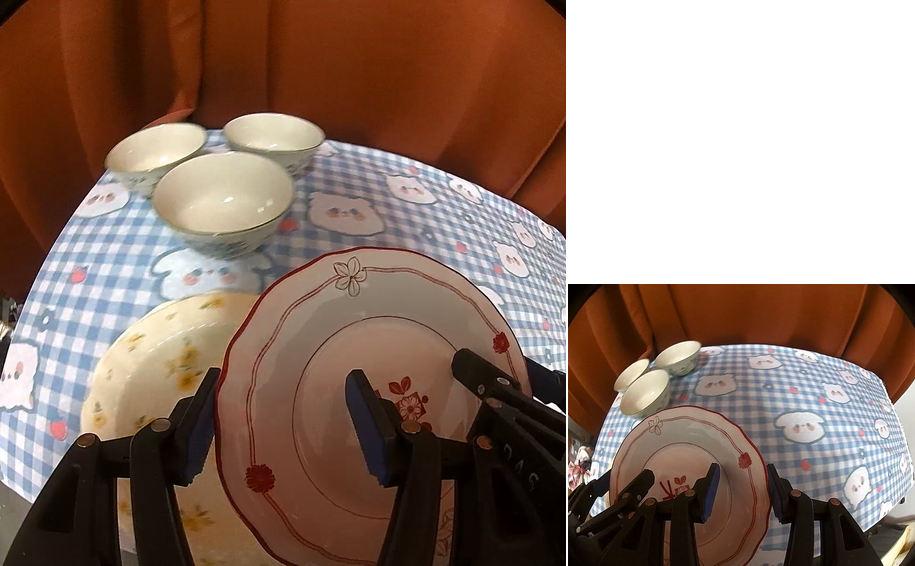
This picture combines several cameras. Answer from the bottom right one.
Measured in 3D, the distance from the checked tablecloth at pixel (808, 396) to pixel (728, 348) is 11.9 inches.
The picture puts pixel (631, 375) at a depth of 11.5 inches.
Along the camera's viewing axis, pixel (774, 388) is 12.2 inches out.
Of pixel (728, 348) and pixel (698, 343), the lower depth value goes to pixel (698, 343).
